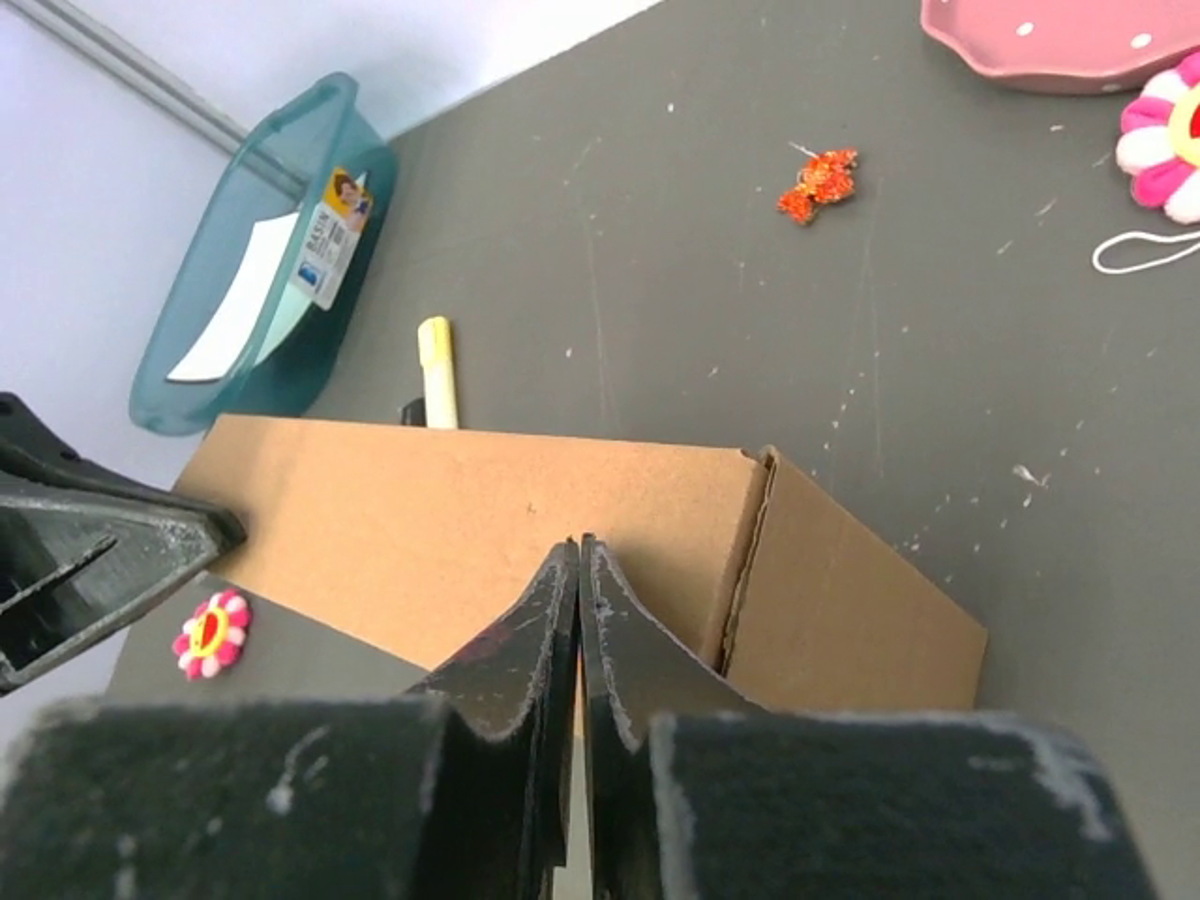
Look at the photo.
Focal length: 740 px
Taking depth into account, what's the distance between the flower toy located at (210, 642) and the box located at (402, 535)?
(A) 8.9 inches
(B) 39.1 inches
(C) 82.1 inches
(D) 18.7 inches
(D) 18.7 inches
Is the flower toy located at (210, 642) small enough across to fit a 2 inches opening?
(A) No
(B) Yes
(A) No
